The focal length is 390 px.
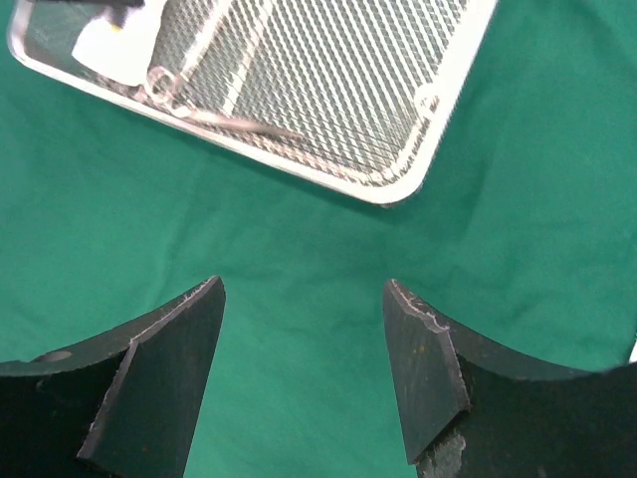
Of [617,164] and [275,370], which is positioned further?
[275,370]

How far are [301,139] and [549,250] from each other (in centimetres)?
19.5

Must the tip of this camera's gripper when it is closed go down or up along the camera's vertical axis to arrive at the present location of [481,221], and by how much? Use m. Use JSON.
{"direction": "up", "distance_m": 0.033}

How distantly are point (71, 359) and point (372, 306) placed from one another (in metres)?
0.235

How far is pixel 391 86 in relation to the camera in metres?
0.290

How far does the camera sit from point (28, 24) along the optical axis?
315 mm

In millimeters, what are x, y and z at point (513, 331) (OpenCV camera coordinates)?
(130, 58, 260)

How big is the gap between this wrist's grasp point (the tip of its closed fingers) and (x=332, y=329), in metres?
0.155

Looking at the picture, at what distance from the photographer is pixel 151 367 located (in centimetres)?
8.6

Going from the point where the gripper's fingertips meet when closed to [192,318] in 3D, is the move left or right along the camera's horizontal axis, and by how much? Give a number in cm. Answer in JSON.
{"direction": "left", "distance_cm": 3.0}

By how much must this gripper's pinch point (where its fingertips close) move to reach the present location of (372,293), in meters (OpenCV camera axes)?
(0.046, 0.019, 0.140)

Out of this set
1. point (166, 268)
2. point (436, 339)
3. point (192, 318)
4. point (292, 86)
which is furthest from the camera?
point (166, 268)

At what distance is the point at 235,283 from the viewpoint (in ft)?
1.058

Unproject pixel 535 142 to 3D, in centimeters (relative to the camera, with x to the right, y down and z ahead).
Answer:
(14.7, -6.9, 26.1)

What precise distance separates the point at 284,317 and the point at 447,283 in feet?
0.415

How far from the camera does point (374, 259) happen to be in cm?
29.0

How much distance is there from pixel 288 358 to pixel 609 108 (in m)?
0.282

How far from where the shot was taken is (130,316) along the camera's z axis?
35.1cm

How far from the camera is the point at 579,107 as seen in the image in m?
0.254

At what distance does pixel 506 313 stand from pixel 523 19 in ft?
0.666

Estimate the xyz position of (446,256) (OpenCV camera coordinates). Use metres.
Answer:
(0.090, 0.008, 0.275)

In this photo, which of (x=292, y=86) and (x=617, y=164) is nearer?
(x=617, y=164)

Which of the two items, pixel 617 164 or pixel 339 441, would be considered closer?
pixel 617 164

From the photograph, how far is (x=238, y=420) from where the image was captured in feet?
1.035

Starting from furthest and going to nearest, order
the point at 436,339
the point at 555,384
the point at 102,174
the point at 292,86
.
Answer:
1. the point at 102,174
2. the point at 292,86
3. the point at 436,339
4. the point at 555,384

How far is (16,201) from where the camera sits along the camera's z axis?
0.401m

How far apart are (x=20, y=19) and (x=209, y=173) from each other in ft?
0.630
